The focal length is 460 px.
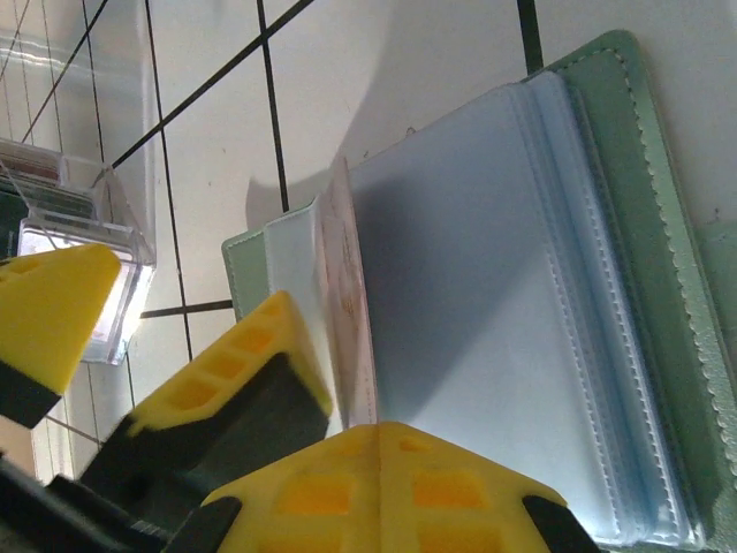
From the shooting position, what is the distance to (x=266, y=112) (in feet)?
0.578

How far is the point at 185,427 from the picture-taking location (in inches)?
3.94

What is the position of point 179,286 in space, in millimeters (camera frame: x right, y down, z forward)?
(-102, 3, 244)

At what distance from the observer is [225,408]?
0.105 metres

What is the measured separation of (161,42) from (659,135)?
9.49 inches

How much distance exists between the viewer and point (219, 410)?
0.104 metres

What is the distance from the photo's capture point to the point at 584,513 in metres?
0.091

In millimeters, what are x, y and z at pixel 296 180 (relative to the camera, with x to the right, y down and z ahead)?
(-26, -37, 167)

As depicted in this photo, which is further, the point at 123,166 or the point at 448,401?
the point at 123,166

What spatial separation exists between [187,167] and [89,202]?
91 millimetres

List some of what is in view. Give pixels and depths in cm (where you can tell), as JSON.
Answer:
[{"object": "pinkish card", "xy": [351, 300], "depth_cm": 11.7}, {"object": "clear box", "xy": [81, 219]}]

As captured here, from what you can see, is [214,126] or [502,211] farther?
[214,126]

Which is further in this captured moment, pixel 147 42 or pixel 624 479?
pixel 147 42

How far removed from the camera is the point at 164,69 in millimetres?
235

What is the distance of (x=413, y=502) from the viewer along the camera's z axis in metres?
0.062

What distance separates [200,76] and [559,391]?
7.96 inches

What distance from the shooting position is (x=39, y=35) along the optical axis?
1.311 feet

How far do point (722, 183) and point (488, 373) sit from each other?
0.058 meters
